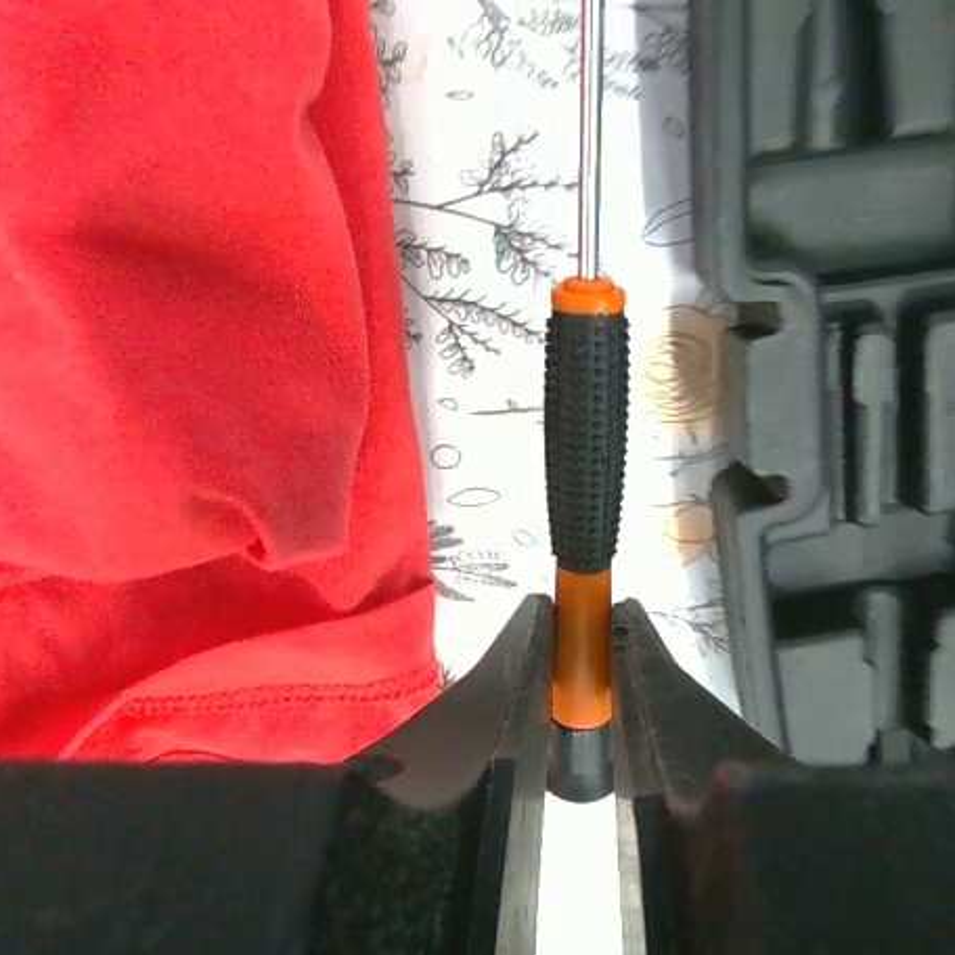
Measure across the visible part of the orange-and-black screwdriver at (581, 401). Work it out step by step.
Actual size ~ 1.2 cm
Edges: (545, 401), (627, 401)
Size in pixels = 627 - 545 = 82 px
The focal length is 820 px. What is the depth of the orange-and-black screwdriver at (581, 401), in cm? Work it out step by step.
Depth = focal length * actual size / size in pixels = 820 * 1.2 / 82 = 12.0 cm
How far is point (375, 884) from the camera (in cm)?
4.3
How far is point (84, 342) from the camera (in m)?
0.11
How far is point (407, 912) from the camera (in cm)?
5.0
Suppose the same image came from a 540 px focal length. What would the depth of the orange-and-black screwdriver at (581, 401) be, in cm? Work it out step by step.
Depth = focal length * actual size / size in pixels = 540 * 1.2 / 82 = 7.9 cm
